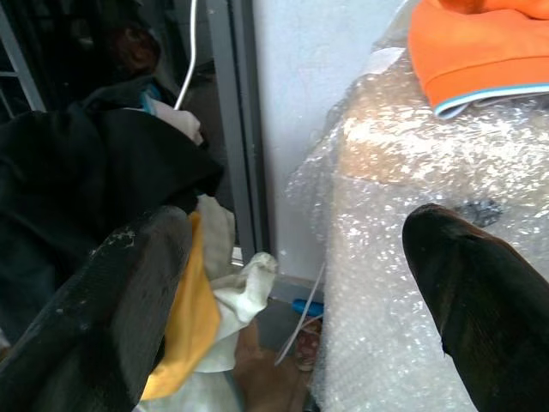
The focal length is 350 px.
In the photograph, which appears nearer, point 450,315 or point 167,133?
point 450,315

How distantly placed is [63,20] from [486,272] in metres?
1.30

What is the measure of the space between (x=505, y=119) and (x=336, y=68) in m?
0.60

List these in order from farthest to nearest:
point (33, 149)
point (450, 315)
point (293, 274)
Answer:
point (293, 274)
point (33, 149)
point (450, 315)

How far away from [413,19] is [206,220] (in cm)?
28.0

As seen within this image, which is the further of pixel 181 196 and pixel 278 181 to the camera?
pixel 278 181

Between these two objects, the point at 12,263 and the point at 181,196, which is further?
the point at 181,196

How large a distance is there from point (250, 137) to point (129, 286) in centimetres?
81.3

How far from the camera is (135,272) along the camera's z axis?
65 millimetres

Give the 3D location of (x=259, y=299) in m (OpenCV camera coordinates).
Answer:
(-0.021, 0.091, 0.343)

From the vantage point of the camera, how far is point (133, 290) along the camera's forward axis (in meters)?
0.06

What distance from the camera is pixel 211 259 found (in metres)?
0.39

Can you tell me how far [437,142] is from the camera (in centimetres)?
21.9

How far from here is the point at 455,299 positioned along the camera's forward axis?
0.08m

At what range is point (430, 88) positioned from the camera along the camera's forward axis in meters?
0.21

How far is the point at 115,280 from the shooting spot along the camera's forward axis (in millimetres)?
62

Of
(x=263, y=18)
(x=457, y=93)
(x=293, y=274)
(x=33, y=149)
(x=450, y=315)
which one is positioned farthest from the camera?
(x=293, y=274)

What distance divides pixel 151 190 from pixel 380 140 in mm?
193

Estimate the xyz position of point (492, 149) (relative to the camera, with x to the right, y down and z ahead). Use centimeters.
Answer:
(12.5, -3.3, 20.6)

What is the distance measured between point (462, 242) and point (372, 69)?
0.22m

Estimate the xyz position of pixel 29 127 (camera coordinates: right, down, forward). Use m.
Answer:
(-0.205, -0.064, 0.283)

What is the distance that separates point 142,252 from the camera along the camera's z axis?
0.07 m

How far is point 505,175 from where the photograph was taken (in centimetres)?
20.7
